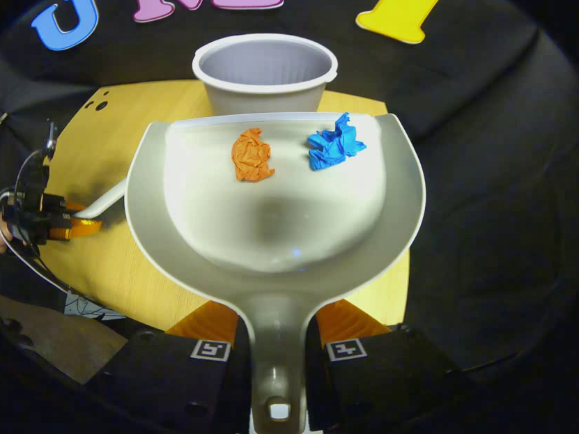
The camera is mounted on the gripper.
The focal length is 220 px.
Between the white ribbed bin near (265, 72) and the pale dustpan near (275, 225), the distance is 41.1 centimetres.
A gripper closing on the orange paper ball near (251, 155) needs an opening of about 3.3 centimetres.
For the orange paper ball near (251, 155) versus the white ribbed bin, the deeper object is the white ribbed bin.
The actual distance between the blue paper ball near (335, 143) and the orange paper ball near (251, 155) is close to 6.8 centimetres.
